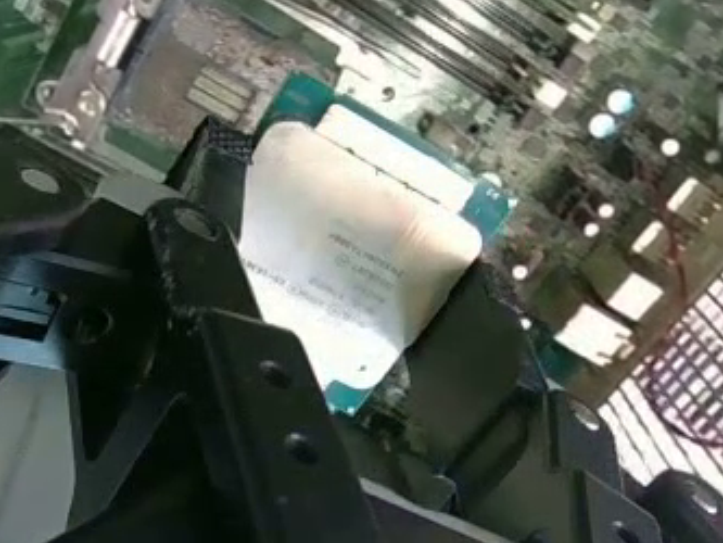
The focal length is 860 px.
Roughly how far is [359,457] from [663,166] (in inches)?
6.04

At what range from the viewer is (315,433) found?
8.4 centimetres

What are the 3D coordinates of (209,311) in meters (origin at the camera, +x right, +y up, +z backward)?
(-0.017, -0.004, -0.094)

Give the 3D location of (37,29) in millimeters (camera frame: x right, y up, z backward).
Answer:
(-102, 76, -264)

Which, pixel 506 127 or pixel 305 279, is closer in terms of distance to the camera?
pixel 305 279

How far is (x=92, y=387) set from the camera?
109 mm

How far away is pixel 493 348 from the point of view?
141 mm

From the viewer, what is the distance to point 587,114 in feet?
0.976

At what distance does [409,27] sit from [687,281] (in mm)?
126

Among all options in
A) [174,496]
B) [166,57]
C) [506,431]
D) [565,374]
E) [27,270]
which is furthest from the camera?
[565,374]

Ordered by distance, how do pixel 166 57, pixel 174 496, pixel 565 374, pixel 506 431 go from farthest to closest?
pixel 565 374
pixel 166 57
pixel 506 431
pixel 174 496

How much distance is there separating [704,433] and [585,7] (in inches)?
5.38

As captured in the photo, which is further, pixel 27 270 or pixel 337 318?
pixel 337 318

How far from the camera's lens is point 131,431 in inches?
3.87

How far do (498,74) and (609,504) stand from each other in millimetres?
204

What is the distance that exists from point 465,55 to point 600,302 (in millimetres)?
96

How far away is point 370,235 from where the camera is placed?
151mm

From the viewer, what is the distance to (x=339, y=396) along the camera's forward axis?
0.166 metres

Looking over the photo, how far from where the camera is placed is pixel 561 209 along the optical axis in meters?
0.313

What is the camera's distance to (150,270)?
0.106 m

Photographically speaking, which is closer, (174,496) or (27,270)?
(174,496)

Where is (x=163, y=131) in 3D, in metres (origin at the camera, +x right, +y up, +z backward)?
(-0.065, 0.046, -0.280)
